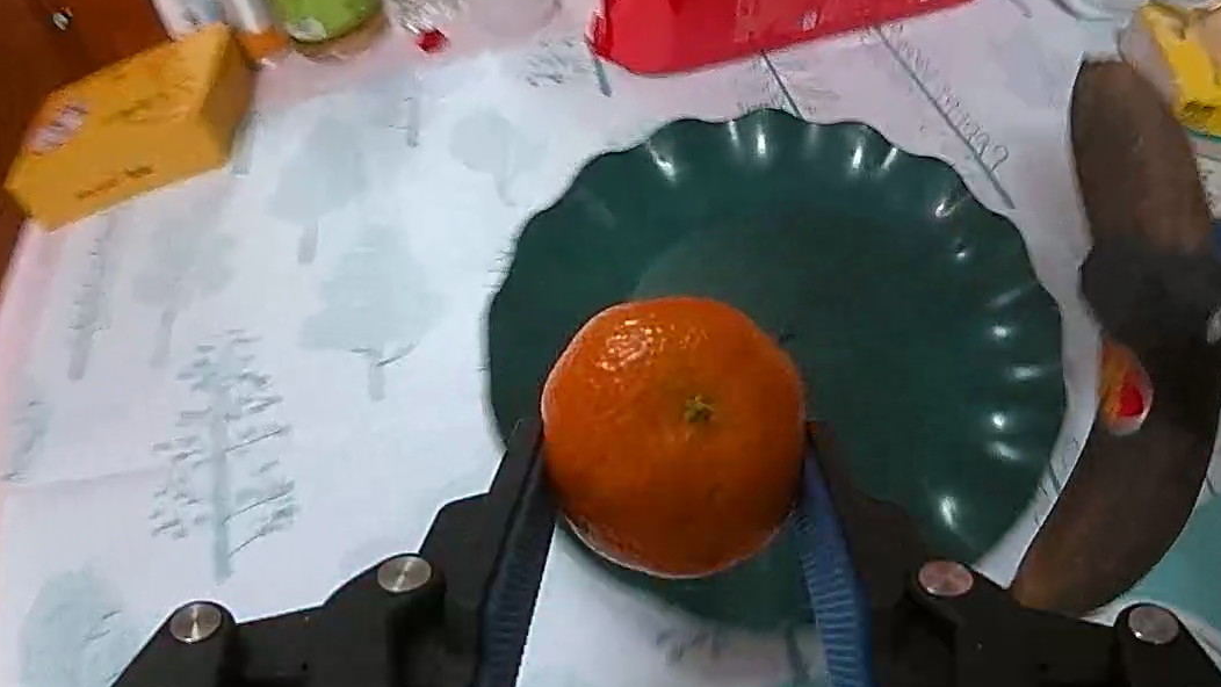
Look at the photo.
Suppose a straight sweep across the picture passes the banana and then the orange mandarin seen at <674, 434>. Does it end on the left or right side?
Left.
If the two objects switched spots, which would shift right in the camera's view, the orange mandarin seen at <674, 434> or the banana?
The orange mandarin.
